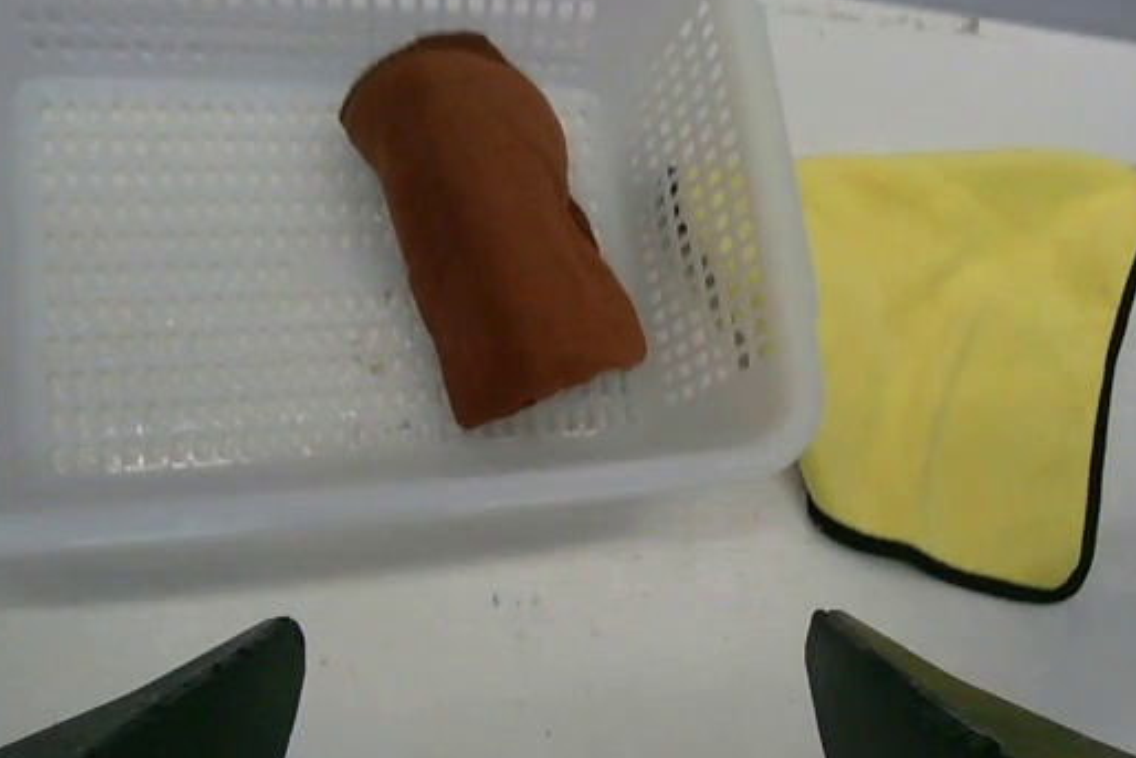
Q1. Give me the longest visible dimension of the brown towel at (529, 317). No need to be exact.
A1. 0.15 meters

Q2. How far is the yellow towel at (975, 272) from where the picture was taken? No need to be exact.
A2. 0.48 meters

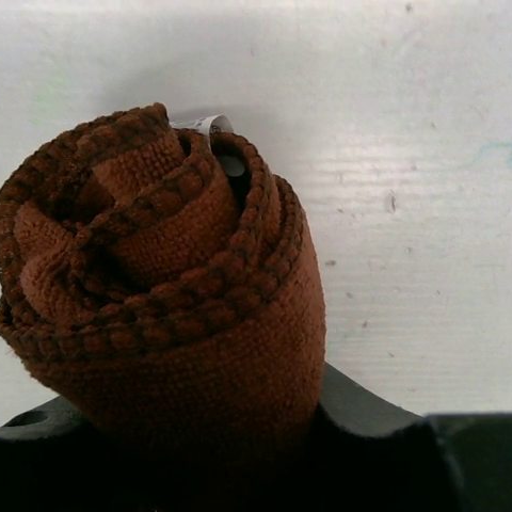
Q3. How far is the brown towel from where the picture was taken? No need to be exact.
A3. 0.06 meters

